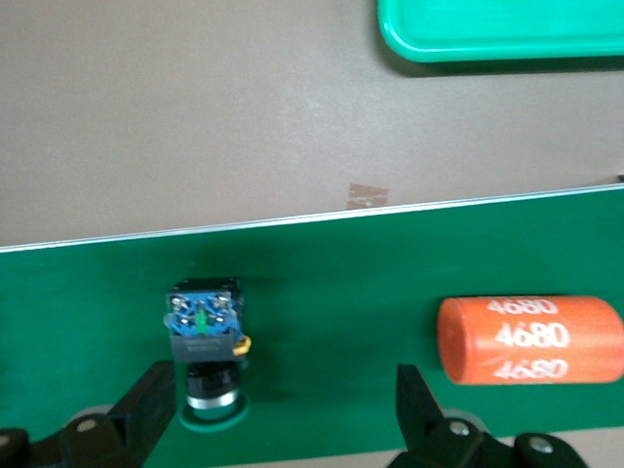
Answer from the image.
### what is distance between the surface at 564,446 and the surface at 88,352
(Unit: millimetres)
The distance is about 237 millimeters.

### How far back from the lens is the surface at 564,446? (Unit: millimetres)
Depth: 96 millimeters.

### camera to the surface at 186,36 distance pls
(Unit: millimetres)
That's 263 millimeters.

